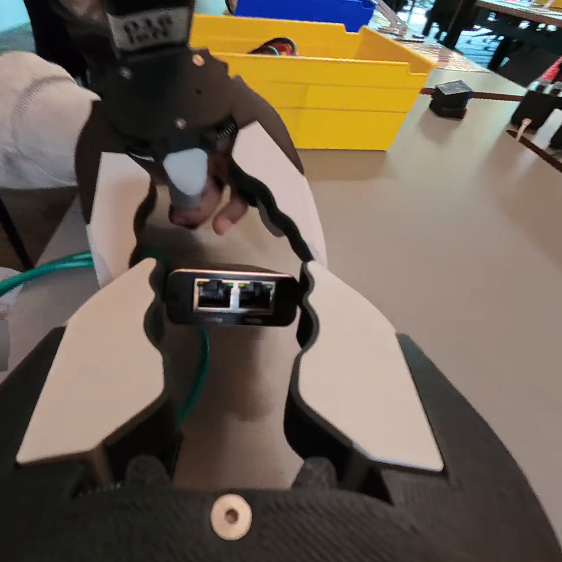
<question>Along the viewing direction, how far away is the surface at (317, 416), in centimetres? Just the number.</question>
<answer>7.1</answer>
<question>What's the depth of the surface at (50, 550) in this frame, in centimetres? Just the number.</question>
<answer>4.2</answer>
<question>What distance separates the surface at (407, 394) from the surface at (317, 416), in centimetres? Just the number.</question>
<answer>2.2</answer>
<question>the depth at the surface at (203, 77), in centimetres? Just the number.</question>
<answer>18.7</answer>
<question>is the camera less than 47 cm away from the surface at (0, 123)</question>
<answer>yep</answer>
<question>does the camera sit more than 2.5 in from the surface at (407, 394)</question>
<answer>yep</answer>
